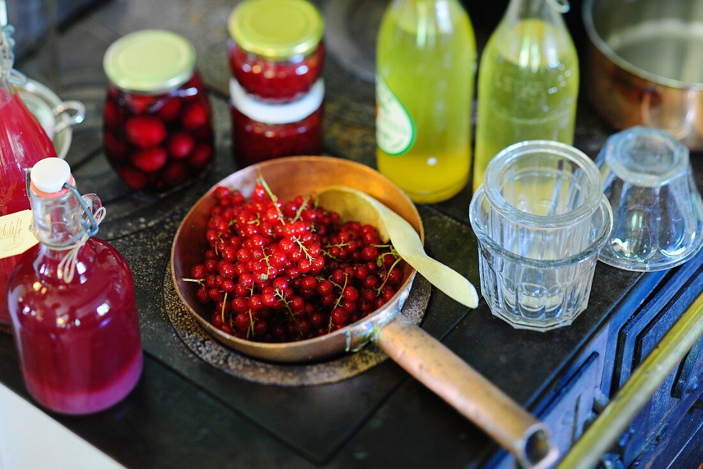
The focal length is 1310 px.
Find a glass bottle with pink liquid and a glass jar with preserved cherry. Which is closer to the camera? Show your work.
Glass bottle with pink liquid: at (73, 301), depth: about 85.5 cm
Glass jar with preserved cherry: at (155, 111), depth: about 103.3 cm
Comparison: 85.5 < 103.3
Closer: glass bottle with pink liquid
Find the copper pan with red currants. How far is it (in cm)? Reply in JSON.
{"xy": [289, 260], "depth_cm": 93.4}
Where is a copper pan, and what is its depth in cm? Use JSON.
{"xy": [373, 325], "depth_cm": 91.0}
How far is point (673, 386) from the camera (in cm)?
103.5
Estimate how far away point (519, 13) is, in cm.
100.1
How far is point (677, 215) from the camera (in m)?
1.000
